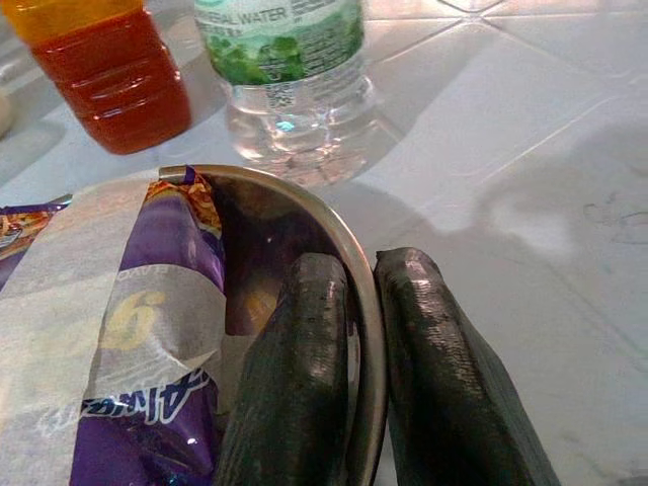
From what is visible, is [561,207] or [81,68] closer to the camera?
[561,207]

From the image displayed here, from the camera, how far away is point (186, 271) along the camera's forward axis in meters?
0.113

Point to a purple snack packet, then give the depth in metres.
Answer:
(143,304), 0.105 metres

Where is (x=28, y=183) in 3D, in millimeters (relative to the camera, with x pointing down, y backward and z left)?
(-30, -214, 158)

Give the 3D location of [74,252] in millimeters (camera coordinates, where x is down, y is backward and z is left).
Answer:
(4, -120, 75)

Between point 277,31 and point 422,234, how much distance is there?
8.6 cm

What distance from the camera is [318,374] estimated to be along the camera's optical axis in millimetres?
61

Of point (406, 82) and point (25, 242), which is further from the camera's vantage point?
point (406, 82)

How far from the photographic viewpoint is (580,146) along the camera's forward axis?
17.0 cm

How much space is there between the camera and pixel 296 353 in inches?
2.44

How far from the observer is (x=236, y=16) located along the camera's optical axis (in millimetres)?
130

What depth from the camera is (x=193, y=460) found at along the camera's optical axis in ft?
0.288

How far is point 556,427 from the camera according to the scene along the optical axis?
0.329ft

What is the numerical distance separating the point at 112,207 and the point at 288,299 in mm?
87

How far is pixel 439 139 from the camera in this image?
0.188 meters

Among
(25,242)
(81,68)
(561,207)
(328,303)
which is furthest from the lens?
(81,68)

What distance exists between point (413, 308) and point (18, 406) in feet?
0.278

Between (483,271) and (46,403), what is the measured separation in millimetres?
126
